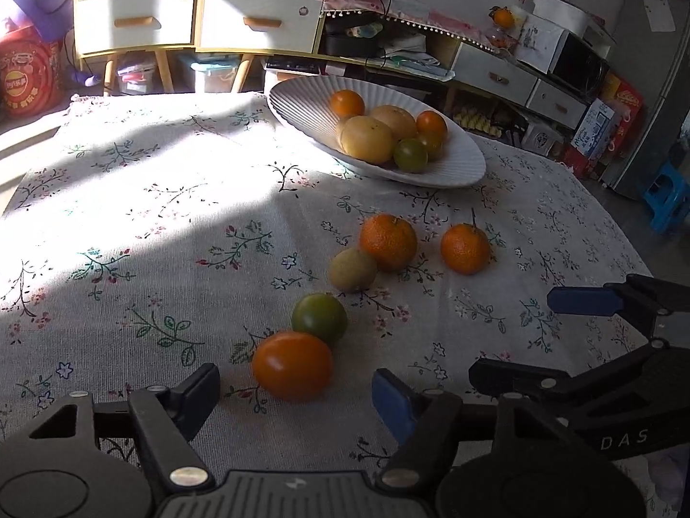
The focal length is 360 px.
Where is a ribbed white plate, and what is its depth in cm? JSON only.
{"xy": [300, 106], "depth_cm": 30.9}
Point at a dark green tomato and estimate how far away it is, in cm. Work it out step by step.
Location: (318, 315)
Edge pixels: (295, 305), (346, 327)
Size in the image = sqrt((346 - 295)^2 + (327 - 305)^2) = 56 px
Real size ≈ 2.7 cm
Distance from the camera = focal length * real size / size in the image = 360 * 2.7 / 56 = 17.4 cm
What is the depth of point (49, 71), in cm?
83.6
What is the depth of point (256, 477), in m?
0.06
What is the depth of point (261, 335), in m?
0.18
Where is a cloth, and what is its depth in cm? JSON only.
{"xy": [171, 235], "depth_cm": 20.7}
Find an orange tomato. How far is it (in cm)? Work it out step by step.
Location: (291, 365)
Edge pixels: (252, 361), (332, 371)
Size in the image = sqrt((332 - 252)^2 + (371 - 361)^2) = 81 px
Real size ≈ 3.5 cm
Distance from the camera = focal length * real size / size in the image = 360 * 3.5 / 81 = 15.6 cm
